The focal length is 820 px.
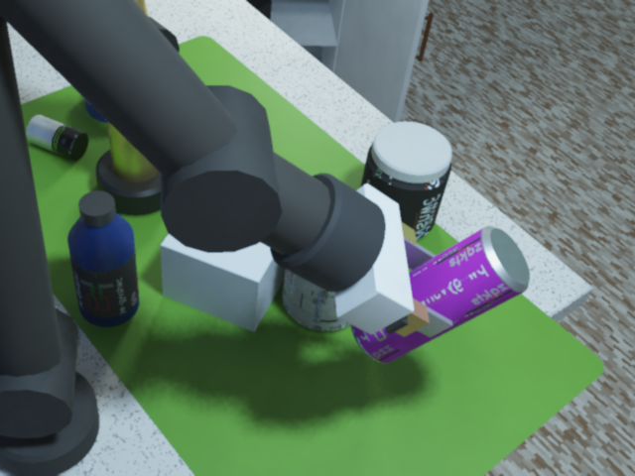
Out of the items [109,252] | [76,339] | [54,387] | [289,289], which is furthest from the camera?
[289,289]

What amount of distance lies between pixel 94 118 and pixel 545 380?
57.9cm

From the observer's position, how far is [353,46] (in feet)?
7.378

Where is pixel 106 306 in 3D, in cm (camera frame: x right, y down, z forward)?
(-19.3, 6.3, 74.4)

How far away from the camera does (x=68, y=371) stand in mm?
612

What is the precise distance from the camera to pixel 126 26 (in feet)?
1.310

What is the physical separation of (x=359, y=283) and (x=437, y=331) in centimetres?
8.9

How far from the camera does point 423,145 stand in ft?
2.743

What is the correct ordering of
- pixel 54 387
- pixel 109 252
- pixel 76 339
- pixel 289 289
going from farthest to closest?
1. pixel 289 289
2. pixel 109 252
3. pixel 76 339
4. pixel 54 387

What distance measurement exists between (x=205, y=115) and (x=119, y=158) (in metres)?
0.405

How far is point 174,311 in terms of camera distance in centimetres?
78.8

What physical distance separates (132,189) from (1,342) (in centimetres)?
31.8

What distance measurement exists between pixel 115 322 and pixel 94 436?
4.83 inches

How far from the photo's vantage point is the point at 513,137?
2.508 metres

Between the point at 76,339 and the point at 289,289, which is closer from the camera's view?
the point at 76,339

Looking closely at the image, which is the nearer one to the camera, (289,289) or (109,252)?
(109,252)

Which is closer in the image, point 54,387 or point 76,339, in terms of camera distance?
point 54,387

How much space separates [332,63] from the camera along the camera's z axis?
2447 mm

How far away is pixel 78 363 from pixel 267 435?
7.26 inches

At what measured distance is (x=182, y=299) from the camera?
79.0 cm

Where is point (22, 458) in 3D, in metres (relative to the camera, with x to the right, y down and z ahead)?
(-0.232, 0.174, 0.636)

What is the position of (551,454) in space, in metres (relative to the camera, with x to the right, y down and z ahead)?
(0.501, 0.466, 1.793)

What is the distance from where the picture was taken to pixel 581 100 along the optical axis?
8.758 ft
